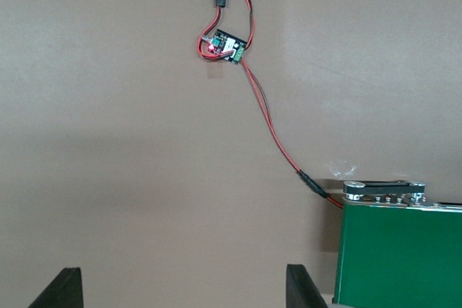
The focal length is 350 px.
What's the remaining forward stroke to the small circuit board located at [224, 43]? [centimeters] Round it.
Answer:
~35 cm
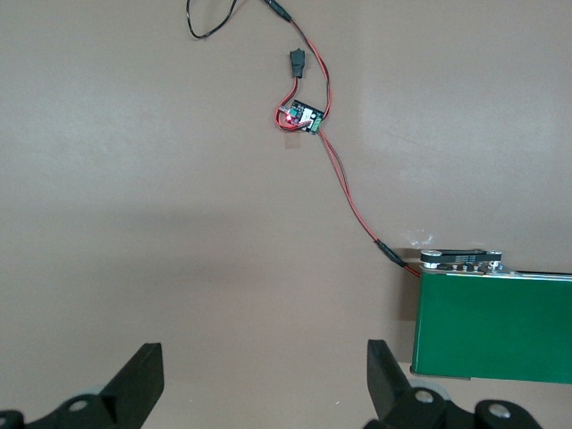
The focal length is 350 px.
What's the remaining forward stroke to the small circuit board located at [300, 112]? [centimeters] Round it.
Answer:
~36 cm
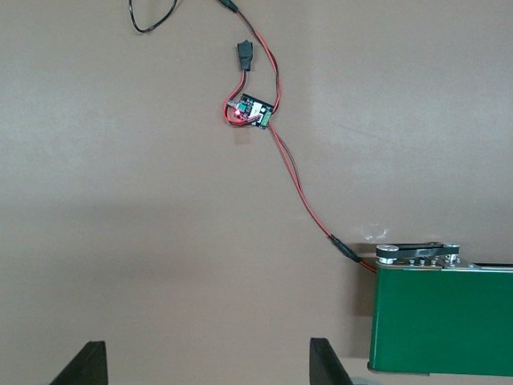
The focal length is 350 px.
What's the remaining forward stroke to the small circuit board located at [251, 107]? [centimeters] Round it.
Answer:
~34 cm
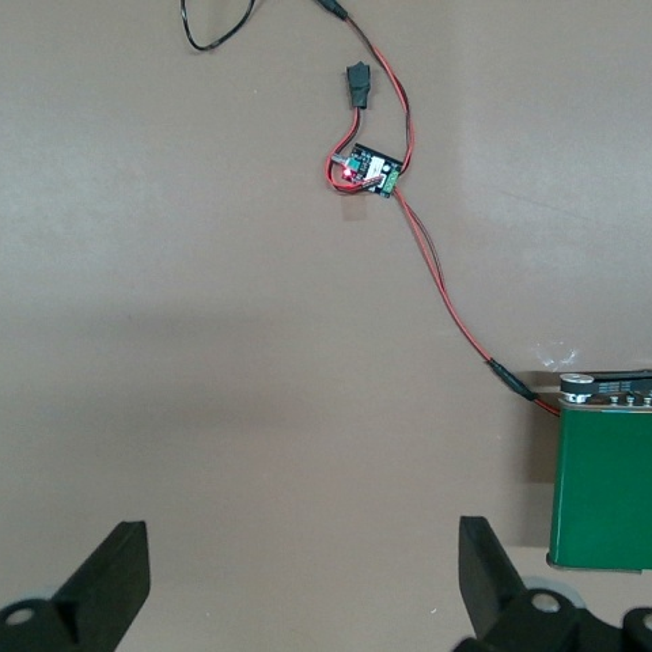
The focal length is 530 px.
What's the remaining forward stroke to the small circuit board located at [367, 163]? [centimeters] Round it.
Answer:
~34 cm
